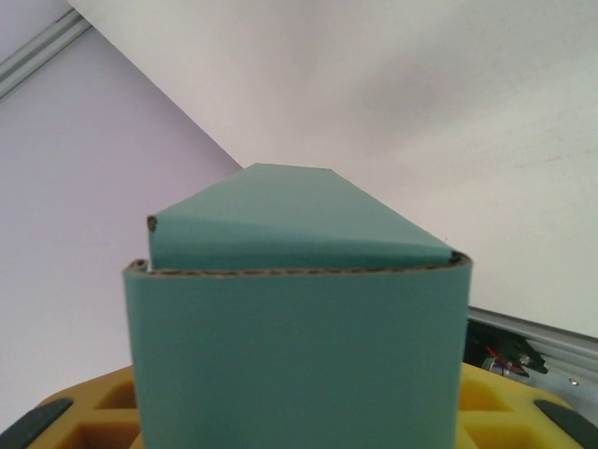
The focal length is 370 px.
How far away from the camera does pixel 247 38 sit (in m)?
0.323

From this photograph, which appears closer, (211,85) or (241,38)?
(241,38)

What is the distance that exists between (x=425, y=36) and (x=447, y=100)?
4.3cm

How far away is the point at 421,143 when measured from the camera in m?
0.272

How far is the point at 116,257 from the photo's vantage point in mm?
666

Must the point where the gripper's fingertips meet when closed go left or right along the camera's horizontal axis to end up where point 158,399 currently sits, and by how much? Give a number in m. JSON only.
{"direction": "left", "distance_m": 0.020}

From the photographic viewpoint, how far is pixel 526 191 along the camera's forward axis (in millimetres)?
236

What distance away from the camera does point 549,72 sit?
0.167 m

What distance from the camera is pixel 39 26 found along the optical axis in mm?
602

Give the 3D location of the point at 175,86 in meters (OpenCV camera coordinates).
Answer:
(-0.202, -0.220, 0.581)

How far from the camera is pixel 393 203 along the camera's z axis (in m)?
0.384

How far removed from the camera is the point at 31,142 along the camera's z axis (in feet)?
2.038

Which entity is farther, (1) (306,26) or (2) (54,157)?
(2) (54,157)

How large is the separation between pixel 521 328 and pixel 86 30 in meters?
0.828

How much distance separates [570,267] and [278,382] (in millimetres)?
300

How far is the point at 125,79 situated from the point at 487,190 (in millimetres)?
672

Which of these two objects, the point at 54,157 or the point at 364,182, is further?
the point at 54,157

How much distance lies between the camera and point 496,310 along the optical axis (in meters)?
0.417

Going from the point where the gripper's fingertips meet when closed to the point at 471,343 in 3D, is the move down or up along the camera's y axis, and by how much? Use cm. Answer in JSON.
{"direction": "down", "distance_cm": 12.4}

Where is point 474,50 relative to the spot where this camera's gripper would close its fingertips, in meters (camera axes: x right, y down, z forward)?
(0.087, -0.124, 0.090)

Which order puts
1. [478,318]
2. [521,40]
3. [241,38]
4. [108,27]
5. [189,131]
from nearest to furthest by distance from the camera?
[521,40] < [241,38] < [478,318] < [108,27] < [189,131]

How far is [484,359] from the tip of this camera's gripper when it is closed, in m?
0.486

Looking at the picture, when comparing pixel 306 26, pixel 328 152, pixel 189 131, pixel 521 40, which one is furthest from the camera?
pixel 189 131

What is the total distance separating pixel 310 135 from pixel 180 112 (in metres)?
0.424

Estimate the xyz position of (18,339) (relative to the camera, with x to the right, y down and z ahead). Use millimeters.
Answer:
(-479, 195, 611)

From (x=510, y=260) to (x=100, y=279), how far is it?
2.125ft

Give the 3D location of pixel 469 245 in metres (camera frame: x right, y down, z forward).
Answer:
(0.159, 0.020, 0.343)
